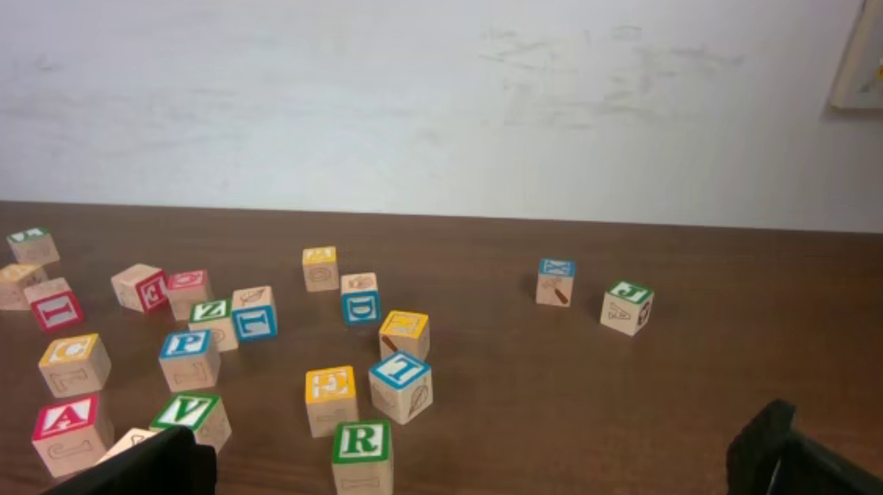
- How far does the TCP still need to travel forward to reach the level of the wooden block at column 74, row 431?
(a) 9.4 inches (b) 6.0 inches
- b
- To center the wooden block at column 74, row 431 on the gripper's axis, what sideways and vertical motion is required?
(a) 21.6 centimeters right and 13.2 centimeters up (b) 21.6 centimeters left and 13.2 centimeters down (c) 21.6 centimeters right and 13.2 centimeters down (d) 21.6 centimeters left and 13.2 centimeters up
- b
